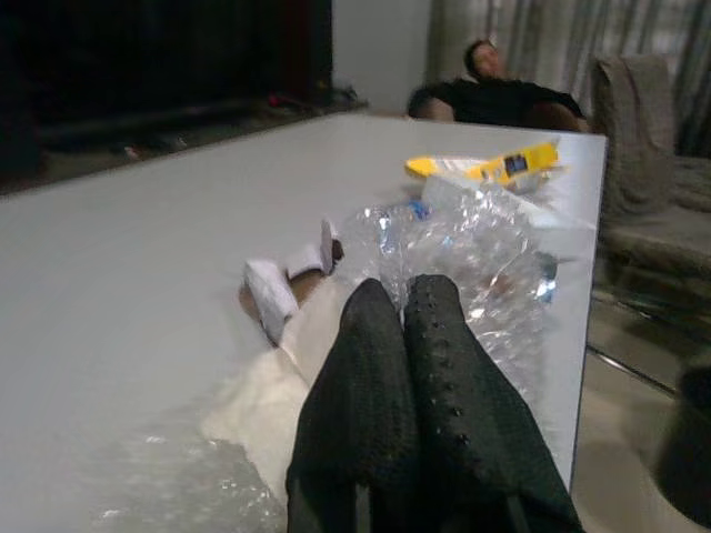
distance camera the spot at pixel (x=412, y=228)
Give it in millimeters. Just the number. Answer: 124
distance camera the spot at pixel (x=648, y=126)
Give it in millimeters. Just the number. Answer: 1262
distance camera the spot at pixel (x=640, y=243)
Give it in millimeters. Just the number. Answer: 1154
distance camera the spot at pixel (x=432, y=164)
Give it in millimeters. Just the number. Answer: 583
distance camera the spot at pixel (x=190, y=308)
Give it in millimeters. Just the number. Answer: 340
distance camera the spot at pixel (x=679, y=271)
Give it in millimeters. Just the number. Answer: 1098
